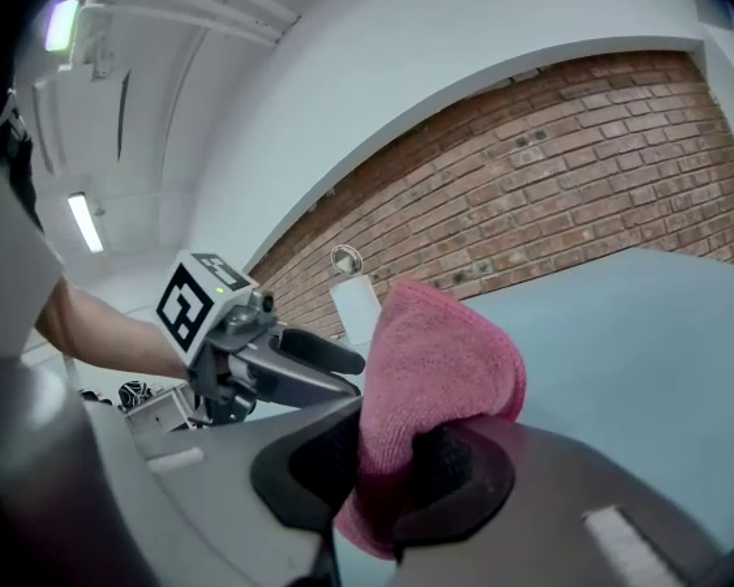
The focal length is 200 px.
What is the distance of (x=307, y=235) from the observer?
1.05m

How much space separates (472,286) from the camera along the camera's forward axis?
62.2cm

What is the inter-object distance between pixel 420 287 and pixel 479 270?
60.9cm

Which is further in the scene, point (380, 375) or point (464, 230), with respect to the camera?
point (464, 230)

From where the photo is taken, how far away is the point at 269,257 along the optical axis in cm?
134.0

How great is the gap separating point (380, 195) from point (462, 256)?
1.333 feet

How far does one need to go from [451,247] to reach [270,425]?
696 millimetres

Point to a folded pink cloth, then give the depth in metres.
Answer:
(438, 352), 0.085 metres

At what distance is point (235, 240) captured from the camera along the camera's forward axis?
1.33 meters

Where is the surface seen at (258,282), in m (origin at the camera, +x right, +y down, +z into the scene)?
(-0.875, -0.093, 1.519)

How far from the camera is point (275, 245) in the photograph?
1.26m

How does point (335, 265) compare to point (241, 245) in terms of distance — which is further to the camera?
point (241, 245)

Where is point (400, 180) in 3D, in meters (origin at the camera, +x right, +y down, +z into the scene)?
(0.121, -0.431, 0.690)

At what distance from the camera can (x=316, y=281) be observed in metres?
1.09

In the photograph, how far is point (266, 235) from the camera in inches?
41.67

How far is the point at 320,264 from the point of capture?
1041 millimetres

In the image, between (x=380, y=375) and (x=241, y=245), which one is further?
(x=241, y=245)

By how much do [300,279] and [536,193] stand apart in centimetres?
118.3
